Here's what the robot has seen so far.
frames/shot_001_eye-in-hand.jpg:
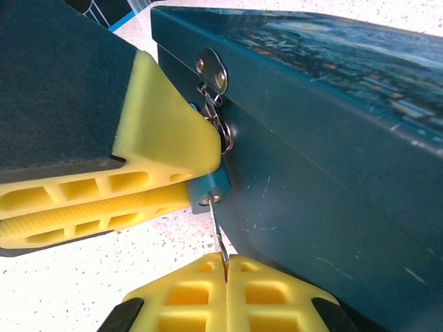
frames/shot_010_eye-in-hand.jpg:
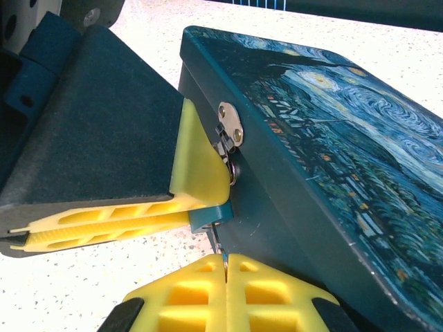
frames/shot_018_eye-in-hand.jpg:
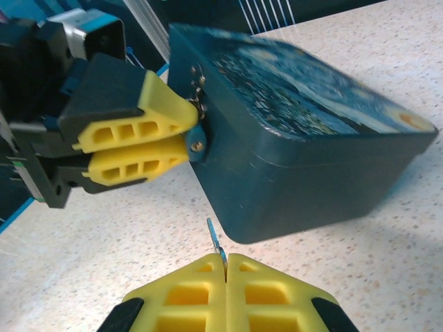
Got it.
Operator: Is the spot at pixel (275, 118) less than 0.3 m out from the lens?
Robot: Yes
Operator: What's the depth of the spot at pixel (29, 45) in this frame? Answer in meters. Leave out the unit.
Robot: 0.127
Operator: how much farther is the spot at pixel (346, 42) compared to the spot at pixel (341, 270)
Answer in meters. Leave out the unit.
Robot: 0.201
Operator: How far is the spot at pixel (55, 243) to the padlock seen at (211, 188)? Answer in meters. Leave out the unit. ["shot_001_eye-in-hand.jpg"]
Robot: 0.058
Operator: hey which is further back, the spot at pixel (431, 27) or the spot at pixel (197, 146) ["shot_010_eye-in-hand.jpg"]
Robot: spot at pixel (431, 27)
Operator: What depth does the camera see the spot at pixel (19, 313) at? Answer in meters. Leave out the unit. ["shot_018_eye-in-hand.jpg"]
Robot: 0.348
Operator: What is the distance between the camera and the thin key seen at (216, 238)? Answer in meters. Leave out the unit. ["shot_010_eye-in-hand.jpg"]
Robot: 0.118
